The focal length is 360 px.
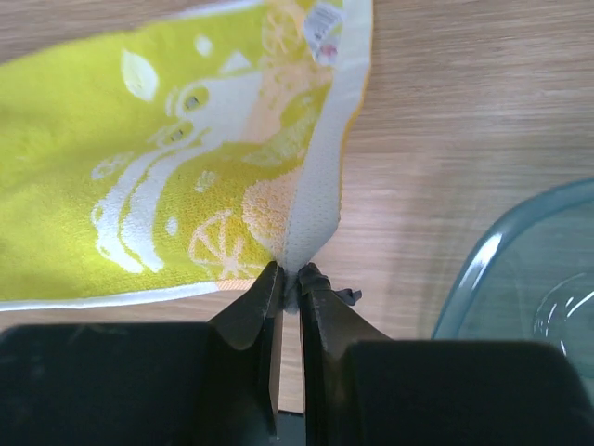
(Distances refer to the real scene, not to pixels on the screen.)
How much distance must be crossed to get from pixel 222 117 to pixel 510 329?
28.0 cm

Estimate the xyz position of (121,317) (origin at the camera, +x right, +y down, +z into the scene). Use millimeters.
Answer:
(-190, 101, 387)

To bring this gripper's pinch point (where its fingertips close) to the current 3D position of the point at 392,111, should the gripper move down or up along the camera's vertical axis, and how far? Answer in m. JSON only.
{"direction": "up", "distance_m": 0.097}

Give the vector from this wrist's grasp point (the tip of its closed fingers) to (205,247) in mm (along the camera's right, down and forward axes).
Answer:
(-38, -7, 11)

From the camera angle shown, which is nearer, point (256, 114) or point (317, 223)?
point (317, 223)

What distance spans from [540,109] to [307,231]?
0.199 m

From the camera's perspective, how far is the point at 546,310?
0.280m

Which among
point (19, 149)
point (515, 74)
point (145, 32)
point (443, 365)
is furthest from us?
point (19, 149)

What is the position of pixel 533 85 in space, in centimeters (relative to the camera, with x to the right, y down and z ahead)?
(15.2, -8.8, 23.3)

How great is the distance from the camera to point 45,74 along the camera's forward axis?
0.962 ft

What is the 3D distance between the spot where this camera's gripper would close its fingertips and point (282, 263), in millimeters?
7

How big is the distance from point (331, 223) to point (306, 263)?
0.021 meters

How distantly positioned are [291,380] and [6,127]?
0.343 metres

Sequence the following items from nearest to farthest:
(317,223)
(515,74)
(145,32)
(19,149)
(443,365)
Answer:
1. (443,365)
2. (317,223)
3. (515,74)
4. (145,32)
5. (19,149)

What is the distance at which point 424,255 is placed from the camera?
0.949 ft

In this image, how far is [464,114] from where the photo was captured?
0.248 meters

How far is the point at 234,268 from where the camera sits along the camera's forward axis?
160 millimetres

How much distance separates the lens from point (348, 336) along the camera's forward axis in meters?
0.074

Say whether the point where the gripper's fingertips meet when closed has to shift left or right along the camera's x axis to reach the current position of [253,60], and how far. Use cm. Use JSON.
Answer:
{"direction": "left", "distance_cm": 2.9}

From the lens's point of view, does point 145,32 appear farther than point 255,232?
Yes

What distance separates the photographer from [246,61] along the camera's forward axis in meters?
0.262

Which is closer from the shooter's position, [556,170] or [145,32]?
[556,170]

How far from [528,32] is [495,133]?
0.203ft

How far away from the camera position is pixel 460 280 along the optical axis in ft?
0.935

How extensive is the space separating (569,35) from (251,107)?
205mm

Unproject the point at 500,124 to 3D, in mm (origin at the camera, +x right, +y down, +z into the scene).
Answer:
(137, -67, 244)

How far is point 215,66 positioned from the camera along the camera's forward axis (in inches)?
10.53
